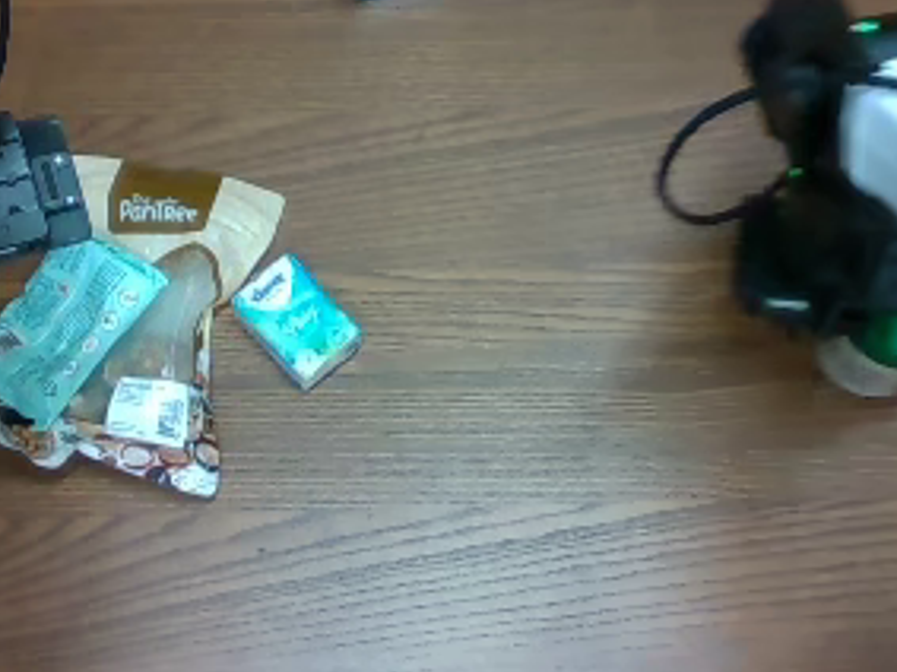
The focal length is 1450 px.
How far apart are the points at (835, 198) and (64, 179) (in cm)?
38.7
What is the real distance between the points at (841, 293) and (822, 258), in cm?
3.9
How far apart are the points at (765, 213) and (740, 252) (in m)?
0.030
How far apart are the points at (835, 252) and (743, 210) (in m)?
0.085
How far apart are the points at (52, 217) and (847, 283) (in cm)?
42.9
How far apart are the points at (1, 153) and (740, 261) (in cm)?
41.4
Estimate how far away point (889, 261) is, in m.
0.818
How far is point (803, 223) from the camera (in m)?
0.763
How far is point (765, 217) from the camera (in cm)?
84.5
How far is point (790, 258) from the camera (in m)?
0.800
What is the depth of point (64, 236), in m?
0.720
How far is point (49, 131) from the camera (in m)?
0.731
